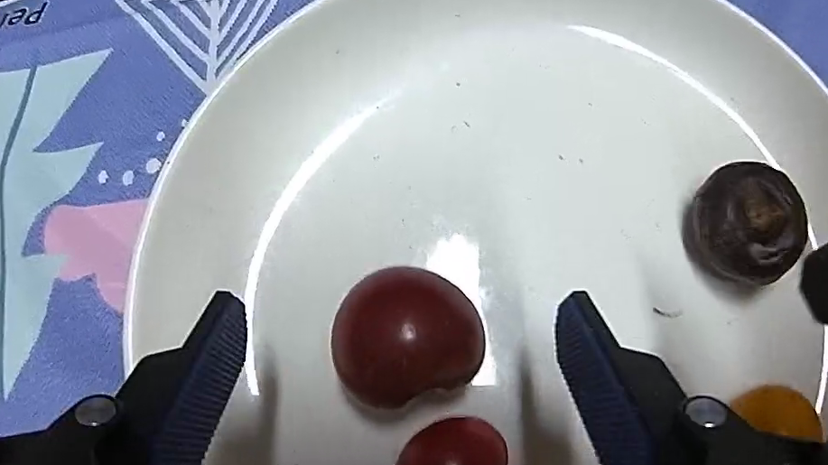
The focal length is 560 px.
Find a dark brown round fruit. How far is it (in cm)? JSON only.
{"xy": [404, 328], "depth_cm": 12.9}
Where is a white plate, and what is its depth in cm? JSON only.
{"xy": [509, 120], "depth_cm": 19.2}
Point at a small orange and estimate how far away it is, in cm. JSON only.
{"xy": [776, 410], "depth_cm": 11.5}
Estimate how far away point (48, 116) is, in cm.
22.0
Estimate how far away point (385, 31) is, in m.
0.19
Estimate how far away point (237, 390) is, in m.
0.15
